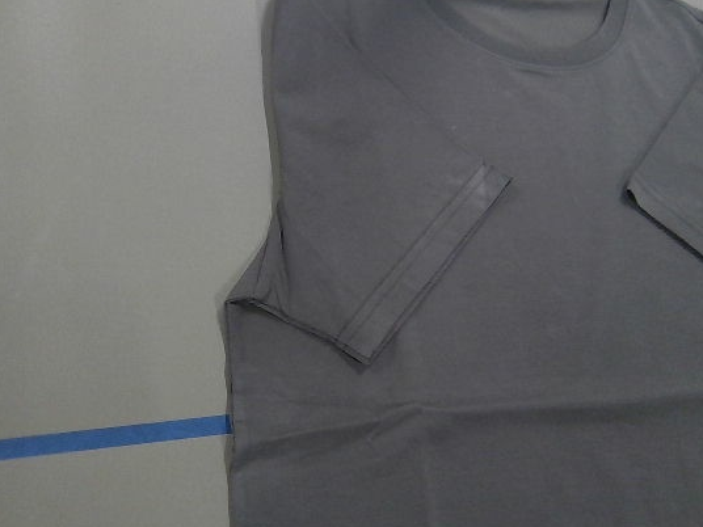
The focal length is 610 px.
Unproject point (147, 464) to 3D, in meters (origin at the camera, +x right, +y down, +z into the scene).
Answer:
(-0.104, 0.103, 0.309)

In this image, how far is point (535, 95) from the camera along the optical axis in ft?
1.514

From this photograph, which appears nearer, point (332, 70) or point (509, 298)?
point (509, 298)

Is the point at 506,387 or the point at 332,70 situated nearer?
the point at 506,387

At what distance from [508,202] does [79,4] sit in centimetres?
31.8

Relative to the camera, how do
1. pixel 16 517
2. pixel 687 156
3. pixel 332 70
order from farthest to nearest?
pixel 687 156 → pixel 332 70 → pixel 16 517

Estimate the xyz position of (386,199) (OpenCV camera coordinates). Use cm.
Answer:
(2.3, -4.2, 40.0)

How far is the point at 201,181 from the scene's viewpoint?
1.232 ft

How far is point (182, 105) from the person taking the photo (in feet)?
1.287

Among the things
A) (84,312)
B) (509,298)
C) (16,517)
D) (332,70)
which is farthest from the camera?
(332,70)

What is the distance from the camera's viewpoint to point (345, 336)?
357 mm

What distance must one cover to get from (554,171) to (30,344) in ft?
1.159

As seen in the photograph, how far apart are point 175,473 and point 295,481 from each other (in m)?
0.063

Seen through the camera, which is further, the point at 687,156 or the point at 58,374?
the point at 687,156

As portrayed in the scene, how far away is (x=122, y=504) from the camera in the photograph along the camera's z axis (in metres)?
0.300

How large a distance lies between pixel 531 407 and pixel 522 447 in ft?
0.082

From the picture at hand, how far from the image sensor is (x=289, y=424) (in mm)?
331

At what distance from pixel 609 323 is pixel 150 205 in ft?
0.980

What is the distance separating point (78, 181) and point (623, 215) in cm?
36.3

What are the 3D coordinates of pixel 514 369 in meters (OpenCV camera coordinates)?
(0.099, 0.064, 0.373)

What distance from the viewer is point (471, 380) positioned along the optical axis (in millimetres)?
364

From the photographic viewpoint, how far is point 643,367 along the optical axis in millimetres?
393

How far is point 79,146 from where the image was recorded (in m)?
0.365
